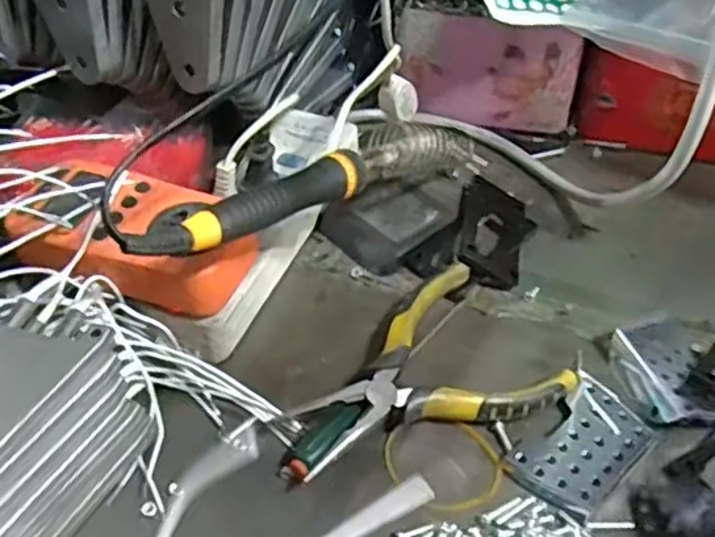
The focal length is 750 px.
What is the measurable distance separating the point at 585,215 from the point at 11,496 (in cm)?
37.9

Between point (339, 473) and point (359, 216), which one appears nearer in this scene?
point (339, 473)

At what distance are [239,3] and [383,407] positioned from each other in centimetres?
25.2

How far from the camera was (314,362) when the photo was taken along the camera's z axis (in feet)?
1.372

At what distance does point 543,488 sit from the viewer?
14.10 inches

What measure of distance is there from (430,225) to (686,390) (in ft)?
0.572

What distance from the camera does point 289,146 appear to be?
20.14 inches

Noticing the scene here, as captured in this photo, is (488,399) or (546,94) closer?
(488,399)

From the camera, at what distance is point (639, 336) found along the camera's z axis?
42.0 centimetres

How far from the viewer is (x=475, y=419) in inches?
14.76

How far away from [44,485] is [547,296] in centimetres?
29.2

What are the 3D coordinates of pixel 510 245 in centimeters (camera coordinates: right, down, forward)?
(9.4, -1.4, 46.9)

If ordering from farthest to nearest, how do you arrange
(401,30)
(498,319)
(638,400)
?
(401,30) → (498,319) → (638,400)

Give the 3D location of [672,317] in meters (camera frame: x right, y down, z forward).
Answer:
(0.181, 0.028, 0.442)

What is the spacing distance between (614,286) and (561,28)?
6.90 inches

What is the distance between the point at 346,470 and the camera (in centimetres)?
36.3

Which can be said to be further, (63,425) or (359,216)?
(359,216)

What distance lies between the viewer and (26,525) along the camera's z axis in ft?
1.000

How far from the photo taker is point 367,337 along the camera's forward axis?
43.0cm

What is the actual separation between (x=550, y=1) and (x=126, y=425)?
373 millimetres

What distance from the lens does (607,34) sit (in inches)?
19.38

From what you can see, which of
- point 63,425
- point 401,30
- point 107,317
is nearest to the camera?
point 63,425

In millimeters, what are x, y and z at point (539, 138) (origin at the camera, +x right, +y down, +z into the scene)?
(135, -96, 563)
